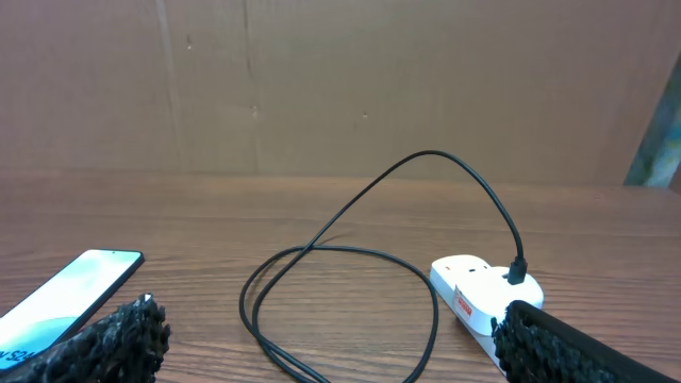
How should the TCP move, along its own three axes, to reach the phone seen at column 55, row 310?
Left 0.271 m / down 0.170 m / forward 0.177 m
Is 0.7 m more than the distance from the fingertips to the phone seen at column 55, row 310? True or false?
True
